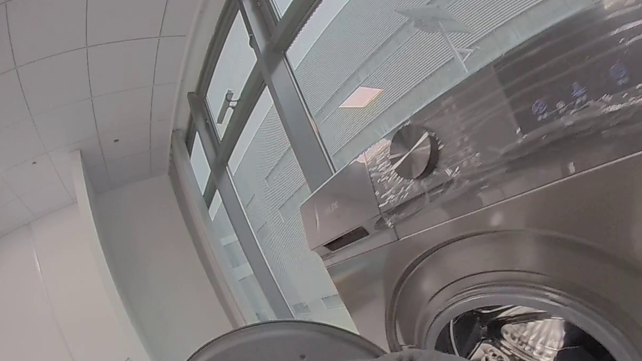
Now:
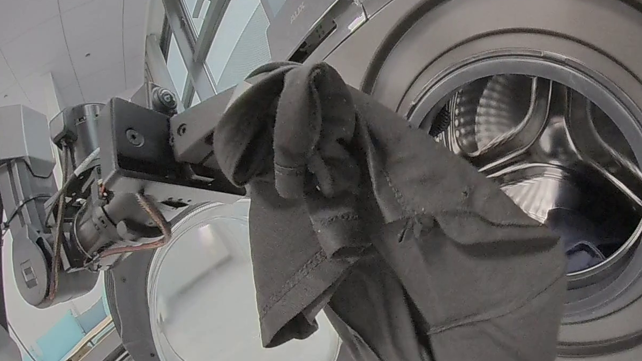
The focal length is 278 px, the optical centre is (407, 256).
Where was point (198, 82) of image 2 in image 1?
[220, 182]
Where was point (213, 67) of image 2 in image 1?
[234, 169]
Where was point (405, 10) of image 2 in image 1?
[430, 242]
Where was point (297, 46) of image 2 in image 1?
[334, 238]
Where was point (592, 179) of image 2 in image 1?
hidden
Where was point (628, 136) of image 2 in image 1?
[615, 354]
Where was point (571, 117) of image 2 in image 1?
hidden
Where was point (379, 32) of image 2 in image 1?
[407, 252]
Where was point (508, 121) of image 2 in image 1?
hidden
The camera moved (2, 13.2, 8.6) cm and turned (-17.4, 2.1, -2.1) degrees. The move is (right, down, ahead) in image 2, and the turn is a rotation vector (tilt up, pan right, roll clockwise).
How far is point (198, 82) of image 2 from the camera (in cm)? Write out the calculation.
Match in image 1: (220, 182)
Lens distortion: too large to triangulate
Estimated depth ≈ 192.2 cm
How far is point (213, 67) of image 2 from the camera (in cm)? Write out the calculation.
Match in image 1: (234, 169)
Lens distortion: too large to triangulate
Estimated depth ≈ 184.6 cm
